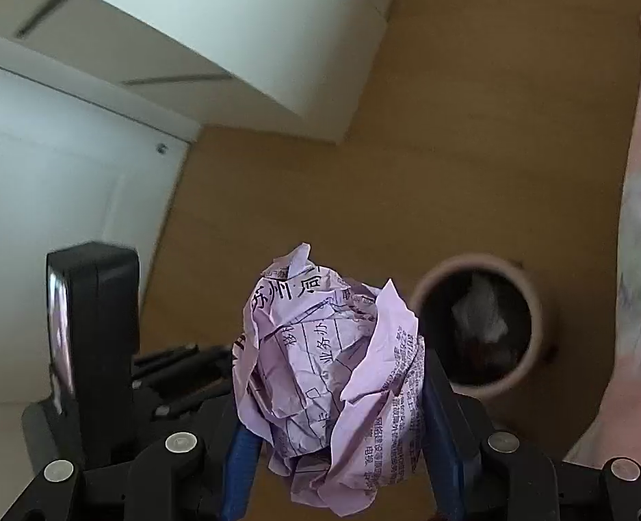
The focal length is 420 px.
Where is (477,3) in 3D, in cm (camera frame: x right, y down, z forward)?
(34.3, -57.1, 76.5)

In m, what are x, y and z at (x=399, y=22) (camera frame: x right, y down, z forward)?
(0.183, -0.567, 0.879)

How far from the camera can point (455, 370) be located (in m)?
0.581

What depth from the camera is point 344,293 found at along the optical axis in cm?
10.1

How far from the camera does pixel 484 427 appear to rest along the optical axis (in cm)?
8.0

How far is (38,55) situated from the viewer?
0.779 meters

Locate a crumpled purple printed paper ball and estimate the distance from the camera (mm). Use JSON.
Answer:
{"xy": [331, 388], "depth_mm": 90}

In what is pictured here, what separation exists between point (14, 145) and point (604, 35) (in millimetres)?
1352

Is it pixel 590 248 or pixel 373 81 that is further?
pixel 373 81

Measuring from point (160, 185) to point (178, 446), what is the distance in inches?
49.69

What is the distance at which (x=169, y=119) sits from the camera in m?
1.152

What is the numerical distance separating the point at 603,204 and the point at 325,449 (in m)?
0.697

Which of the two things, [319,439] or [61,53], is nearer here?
[319,439]

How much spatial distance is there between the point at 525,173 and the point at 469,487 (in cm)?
72.1

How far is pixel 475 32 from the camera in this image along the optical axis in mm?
761

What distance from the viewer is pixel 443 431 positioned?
0.263 feet

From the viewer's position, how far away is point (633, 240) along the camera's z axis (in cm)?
16.7

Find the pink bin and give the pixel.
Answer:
[529,340]

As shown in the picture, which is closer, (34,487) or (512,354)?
(34,487)
